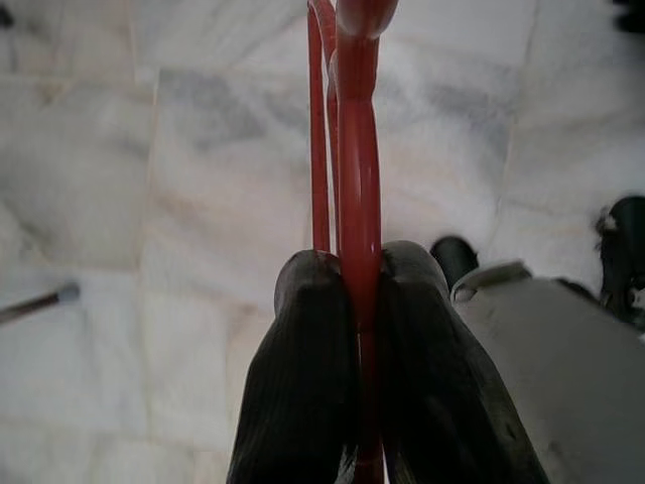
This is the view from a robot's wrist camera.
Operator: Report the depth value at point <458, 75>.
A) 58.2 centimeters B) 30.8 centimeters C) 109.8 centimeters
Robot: A) 58.2 centimeters
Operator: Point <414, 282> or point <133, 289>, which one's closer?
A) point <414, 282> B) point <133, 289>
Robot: A) point <414, 282>
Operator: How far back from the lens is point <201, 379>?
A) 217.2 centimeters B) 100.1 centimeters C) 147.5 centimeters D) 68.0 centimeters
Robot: D) 68.0 centimeters
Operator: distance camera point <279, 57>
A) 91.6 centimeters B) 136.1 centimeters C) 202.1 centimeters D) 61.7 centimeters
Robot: D) 61.7 centimeters
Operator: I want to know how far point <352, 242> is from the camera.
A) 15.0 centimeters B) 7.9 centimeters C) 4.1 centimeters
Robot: B) 7.9 centimeters
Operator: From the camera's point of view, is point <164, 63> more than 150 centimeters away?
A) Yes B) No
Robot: B) No
